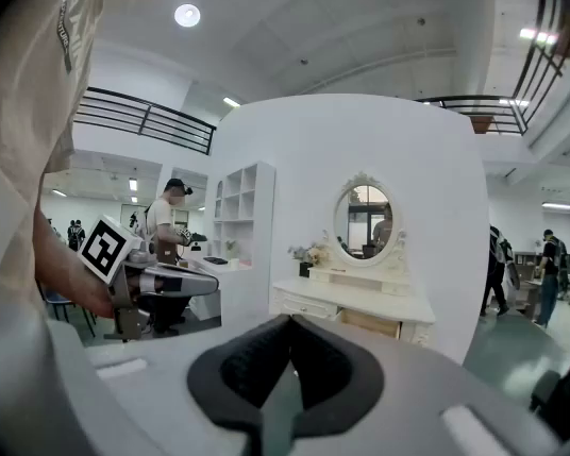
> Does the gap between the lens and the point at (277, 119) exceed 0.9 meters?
Yes.
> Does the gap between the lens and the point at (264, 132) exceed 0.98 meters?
Yes.
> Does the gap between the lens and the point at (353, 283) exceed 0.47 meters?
Yes.
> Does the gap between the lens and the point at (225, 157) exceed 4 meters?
No.
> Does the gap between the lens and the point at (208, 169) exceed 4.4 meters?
No.
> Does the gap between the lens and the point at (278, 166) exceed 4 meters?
No.
